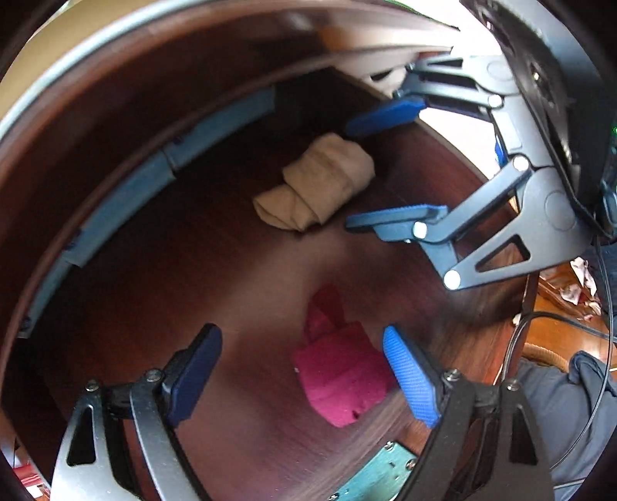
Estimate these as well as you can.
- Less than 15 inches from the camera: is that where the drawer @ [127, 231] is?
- Yes.
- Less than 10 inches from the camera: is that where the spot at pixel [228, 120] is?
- Yes.
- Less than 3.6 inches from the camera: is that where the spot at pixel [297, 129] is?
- No.
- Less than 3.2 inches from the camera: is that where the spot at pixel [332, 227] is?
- No.
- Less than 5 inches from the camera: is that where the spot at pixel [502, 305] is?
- No.
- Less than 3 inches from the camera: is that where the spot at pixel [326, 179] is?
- No.
